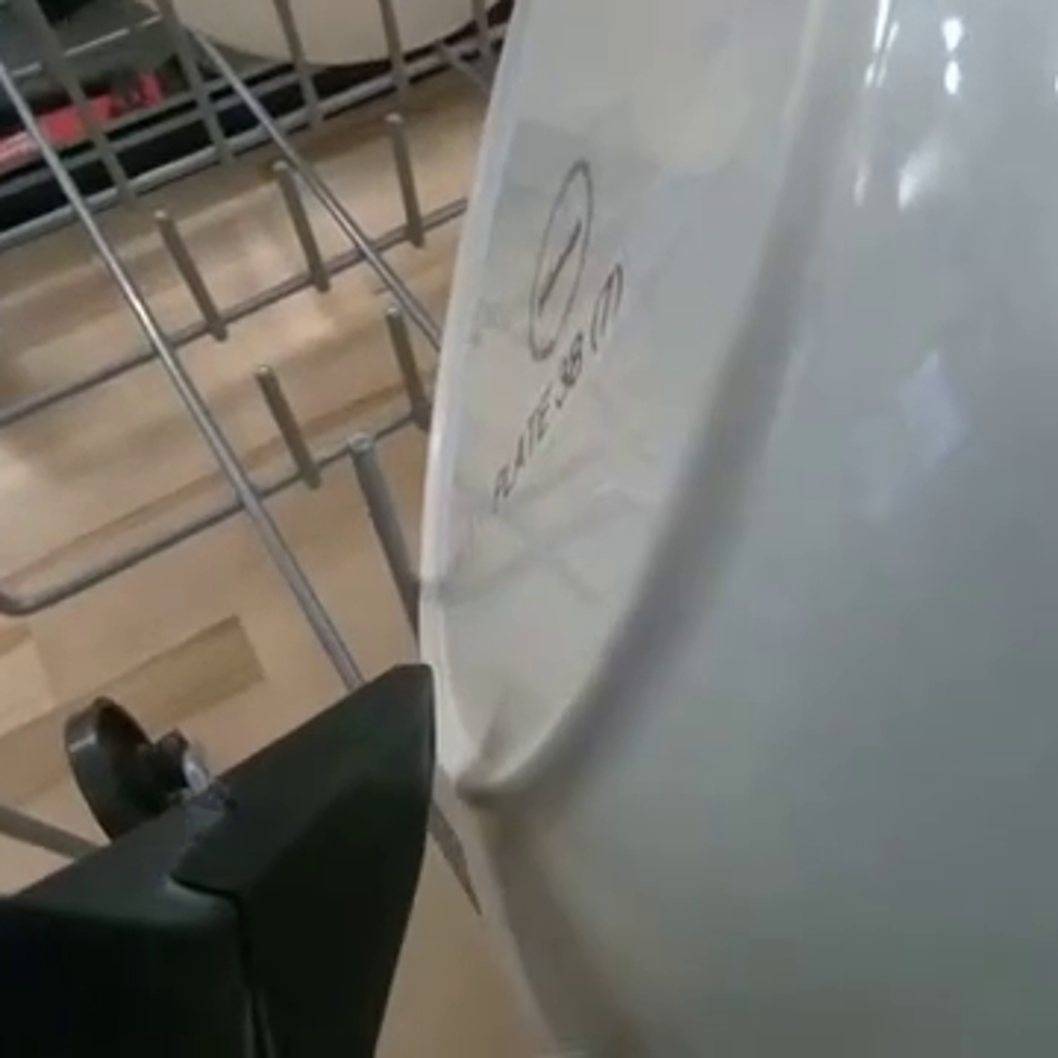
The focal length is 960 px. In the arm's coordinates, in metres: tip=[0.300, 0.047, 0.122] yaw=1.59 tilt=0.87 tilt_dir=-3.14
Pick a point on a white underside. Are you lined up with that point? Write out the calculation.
White underside: pixel (1033, 530)
Spot straight below the gripper: (610, 900)
Offset right in the picture: about 0.018 m
Offset up in the picture: about -0.009 m (as if seen from straight overhead; perspective puts the point's pixel above the landing spot)
Picture right, in the arm's axes = (cos(yaw), sin(yaw)) = (cos(1.59), sin(1.59)) = (-0.019, 1.000)
Picture up, in the arm's axes = (-sin(yaw), cos(yaw)) = (-1.000, -0.019)
Move = offset right * picture right + offset up * picture up = 0.018 * (-0.019, 1.000) + (-0.009) * (-1.000, -0.019) = (0.009, 0.018) m
Target = tip + move = (0.300, 0.047) + (0.009, 0.018) = (0.309, 0.065) m
Length of the move = sqrt(0.009^2 + 0.018^2) = 0.02012 m
Lined up (within 0.02 m)? 0.02012 >= 0.02, so no
